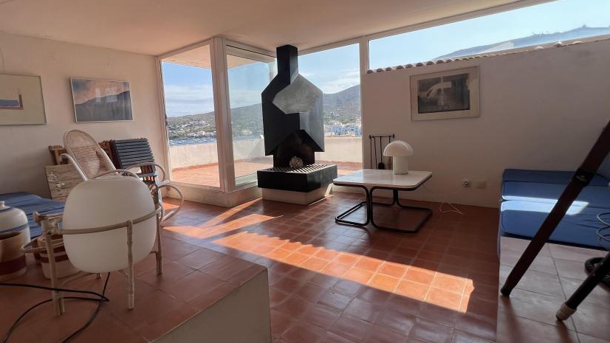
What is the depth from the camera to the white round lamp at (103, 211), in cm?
76.4
